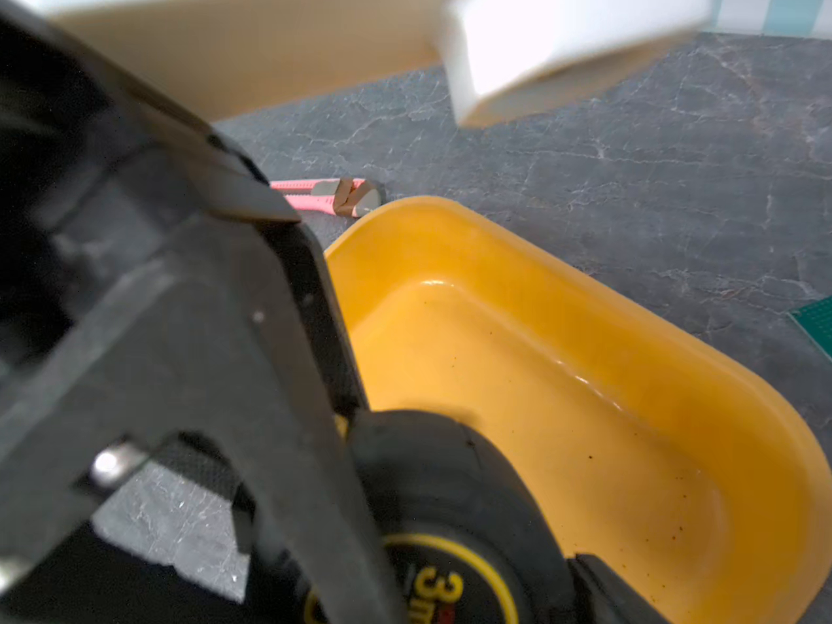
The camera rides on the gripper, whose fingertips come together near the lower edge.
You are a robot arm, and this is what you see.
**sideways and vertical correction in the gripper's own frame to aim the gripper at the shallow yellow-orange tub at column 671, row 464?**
right by 144 mm / down by 53 mm

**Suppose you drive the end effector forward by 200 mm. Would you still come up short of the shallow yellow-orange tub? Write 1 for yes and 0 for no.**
0

